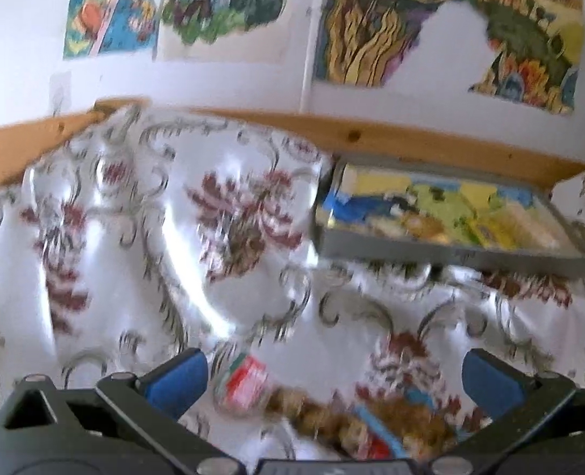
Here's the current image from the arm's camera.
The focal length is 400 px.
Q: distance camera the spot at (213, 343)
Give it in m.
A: 0.327m.
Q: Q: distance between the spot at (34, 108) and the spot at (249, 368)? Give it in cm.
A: 83.4cm.
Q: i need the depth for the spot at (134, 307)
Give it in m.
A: 0.349m.
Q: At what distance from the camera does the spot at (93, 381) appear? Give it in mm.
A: 259mm.
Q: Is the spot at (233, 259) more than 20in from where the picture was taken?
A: No.
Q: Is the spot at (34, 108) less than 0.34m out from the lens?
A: No.
